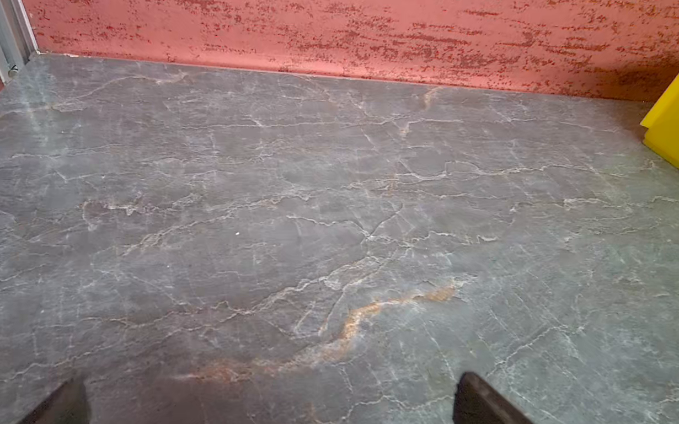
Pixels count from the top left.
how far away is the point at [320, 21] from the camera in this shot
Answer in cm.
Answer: The depth of the point at [320, 21] is 40.3 cm.
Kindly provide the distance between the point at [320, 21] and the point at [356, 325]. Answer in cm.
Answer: A straight line from the point at [320, 21] to the point at [356, 325] would be 31.5 cm long.
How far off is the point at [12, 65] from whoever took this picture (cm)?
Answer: The distance between the lens and the point at [12, 65] is 34.7 cm.
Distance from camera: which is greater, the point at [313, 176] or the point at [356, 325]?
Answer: In this photo, of the point at [313, 176] and the point at [356, 325], the more distant one is the point at [313, 176].
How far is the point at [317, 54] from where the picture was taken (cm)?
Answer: The estimated depth of the point at [317, 54] from the camera is 43.1 cm.
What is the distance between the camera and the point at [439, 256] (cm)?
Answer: The point at [439, 256] lies at roughly 26.9 cm from the camera.
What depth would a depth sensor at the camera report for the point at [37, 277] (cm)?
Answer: In this image, the depth of the point at [37, 277] is roughly 19.3 cm.
